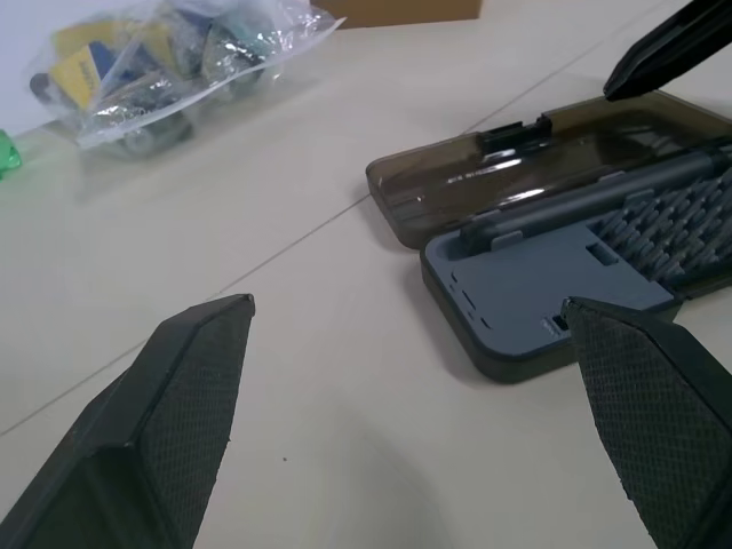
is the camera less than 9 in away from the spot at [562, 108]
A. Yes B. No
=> B. No
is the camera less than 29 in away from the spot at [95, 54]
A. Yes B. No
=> A. Yes
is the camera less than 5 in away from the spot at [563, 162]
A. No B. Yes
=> A. No
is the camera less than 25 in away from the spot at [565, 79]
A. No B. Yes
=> B. Yes
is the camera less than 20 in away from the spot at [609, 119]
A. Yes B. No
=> A. Yes
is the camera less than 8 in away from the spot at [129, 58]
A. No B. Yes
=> A. No
